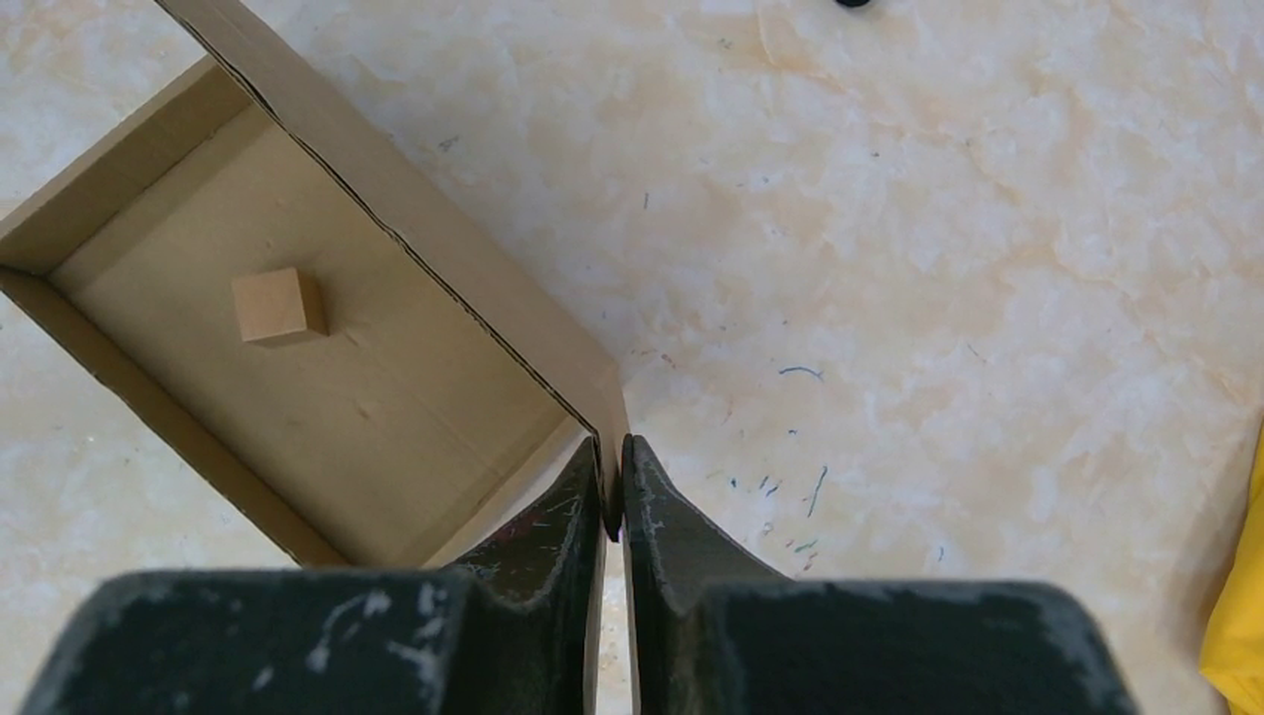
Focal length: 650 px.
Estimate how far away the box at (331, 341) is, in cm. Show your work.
Actual span: about 20.6 cm
Edge pixels: (109, 135), (504, 502)
Apparent span = sqrt((504 - 109)^2 + (502 - 135)^2) = 539 px
Depth = focal length * actual span / apparent span = 650 * 20.6 / 539 = 24.8 cm
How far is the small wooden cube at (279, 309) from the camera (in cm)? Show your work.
Actual span: about 2.8 cm
Edge pixels: (272, 271), (285, 342)
Apparent span = sqrt((285 - 272)^2 + (342 - 271)^2) = 72 px
Depth = focal length * actual span / apparent span = 650 * 2.8 / 72 = 25.3 cm
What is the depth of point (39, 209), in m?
0.234
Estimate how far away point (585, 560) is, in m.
0.094
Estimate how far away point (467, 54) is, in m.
0.286
